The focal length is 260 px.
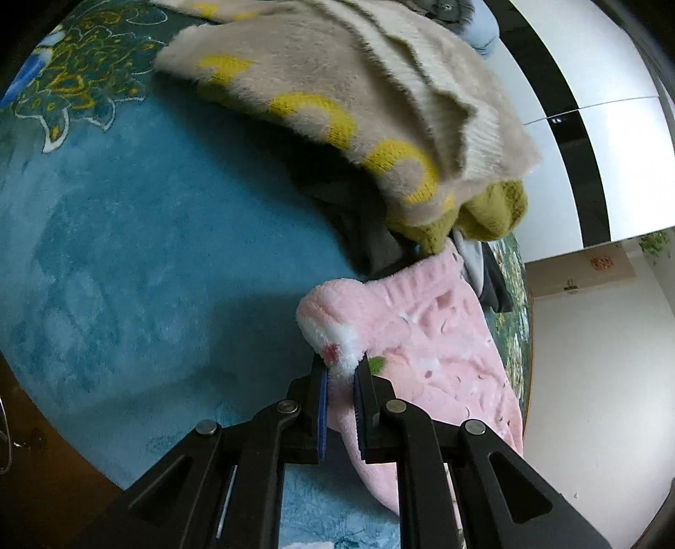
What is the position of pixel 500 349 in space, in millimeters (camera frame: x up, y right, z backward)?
(-156, 435, -573)

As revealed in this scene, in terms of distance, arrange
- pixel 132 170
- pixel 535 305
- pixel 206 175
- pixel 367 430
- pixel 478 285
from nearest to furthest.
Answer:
pixel 367 430
pixel 132 170
pixel 206 175
pixel 478 285
pixel 535 305

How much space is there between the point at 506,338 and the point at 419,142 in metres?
0.711

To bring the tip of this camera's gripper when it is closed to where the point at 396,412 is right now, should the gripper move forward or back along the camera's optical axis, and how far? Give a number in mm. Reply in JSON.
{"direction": "back", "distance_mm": 58}

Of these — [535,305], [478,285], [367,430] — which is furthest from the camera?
[535,305]

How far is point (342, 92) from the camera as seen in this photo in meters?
0.127

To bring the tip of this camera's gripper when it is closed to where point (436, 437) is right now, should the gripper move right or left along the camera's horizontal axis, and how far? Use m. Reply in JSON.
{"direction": "right", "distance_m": 0.029}

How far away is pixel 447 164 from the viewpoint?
145 mm

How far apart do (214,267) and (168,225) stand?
3.8 cm

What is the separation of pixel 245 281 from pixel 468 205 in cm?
25.8

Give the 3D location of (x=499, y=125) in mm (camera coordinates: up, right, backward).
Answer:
(131, 131, -145)

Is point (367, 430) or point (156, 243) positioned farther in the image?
point (156, 243)

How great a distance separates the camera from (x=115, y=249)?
99 millimetres

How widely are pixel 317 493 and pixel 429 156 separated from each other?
10.02 inches

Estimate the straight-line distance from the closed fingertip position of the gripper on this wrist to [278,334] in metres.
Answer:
0.049

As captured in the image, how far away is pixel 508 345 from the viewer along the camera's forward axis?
2.141 feet

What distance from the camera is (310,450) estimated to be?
64mm

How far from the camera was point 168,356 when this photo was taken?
0.369 feet

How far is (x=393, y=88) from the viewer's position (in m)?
0.130

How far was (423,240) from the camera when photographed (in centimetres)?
22.2

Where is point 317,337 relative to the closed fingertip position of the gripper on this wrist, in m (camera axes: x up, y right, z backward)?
(0.014, -0.008, 0.017)

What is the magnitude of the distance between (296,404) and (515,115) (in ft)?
1.012

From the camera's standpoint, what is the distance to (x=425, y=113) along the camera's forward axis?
0.133 metres

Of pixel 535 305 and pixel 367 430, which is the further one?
pixel 535 305

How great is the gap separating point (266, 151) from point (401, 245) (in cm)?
14.4

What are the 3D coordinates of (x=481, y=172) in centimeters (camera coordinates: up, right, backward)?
(8.5, 10.5, -15.2)
